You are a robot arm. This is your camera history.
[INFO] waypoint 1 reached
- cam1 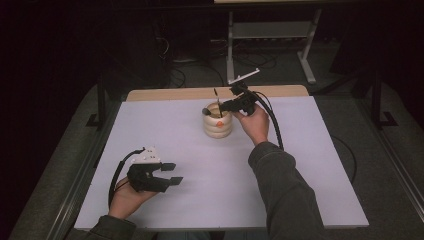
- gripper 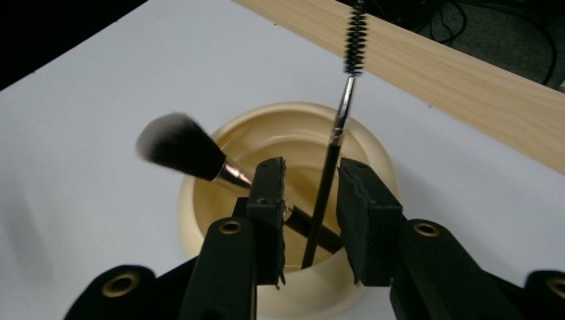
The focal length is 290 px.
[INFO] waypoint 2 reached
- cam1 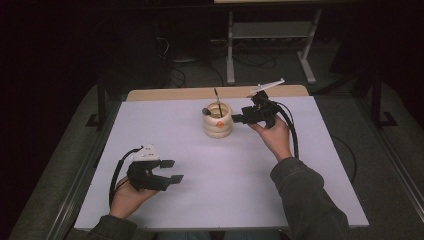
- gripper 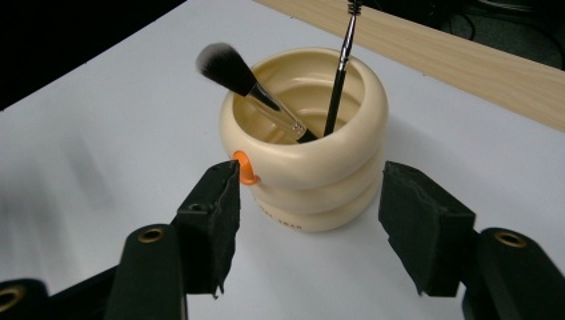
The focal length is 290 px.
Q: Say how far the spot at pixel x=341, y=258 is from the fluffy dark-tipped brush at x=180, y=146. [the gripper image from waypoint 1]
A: 75 millimetres
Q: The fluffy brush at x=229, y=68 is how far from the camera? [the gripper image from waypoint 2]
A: 163 millimetres
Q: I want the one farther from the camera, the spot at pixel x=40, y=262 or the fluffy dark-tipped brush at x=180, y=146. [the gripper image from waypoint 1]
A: the spot at pixel x=40, y=262
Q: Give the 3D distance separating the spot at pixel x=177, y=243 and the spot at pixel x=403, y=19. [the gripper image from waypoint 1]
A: 1452 millimetres
